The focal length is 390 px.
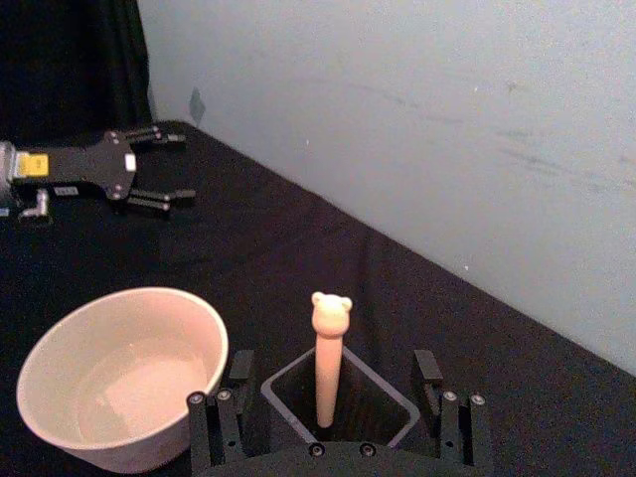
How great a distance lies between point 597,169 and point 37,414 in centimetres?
45.8

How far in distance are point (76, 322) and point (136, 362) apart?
0.060m

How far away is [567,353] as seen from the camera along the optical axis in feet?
1.252

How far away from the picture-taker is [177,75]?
2.657 feet

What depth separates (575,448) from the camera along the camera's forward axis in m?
0.305

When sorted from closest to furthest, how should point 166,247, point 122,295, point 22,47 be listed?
point 122,295
point 166,247
point 22,47

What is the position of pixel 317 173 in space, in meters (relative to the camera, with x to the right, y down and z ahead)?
(0.002, -0.101, 0.604)

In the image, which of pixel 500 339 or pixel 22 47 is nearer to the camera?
pixel 500 339

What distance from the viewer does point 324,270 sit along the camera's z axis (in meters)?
0.463

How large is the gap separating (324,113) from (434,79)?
17.7cm

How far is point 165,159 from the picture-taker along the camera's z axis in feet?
2.277

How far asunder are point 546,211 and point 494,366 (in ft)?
0.518

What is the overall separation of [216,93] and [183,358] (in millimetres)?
551

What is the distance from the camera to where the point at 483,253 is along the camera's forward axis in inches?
17.56

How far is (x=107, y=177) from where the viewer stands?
352 mm

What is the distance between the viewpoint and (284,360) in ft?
1.174

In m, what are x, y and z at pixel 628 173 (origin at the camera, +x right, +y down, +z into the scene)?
(0.259, -0.054, 0.321)

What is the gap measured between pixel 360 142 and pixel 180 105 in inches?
20.28

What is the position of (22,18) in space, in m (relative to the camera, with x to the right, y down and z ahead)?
(-0.567, -0.426, 0.751)

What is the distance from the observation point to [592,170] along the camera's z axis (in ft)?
1.111

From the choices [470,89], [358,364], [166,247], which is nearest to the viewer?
[358,364]

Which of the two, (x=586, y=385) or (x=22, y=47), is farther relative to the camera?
(x=22, y=47)

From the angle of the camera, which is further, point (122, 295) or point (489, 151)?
point (489, 151)
